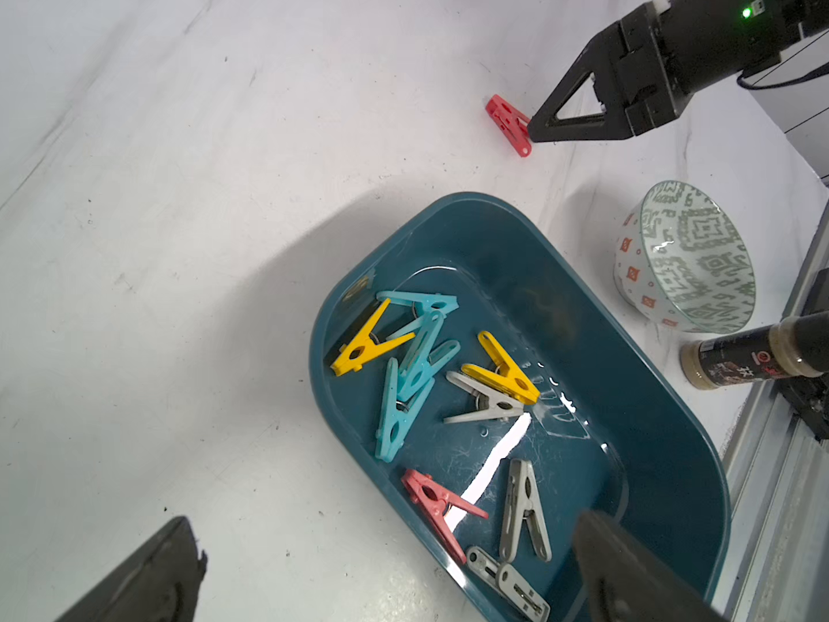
Measured against the claw, the bowl at pixel 684,275 lies right.
Measured against the claw, the yellow clothespin at pixel 507,381 lies right.
The forward offset of the bowl at pixel 684,275 from the gripper's fingertips along the gripper's axis is 25.9 cm.
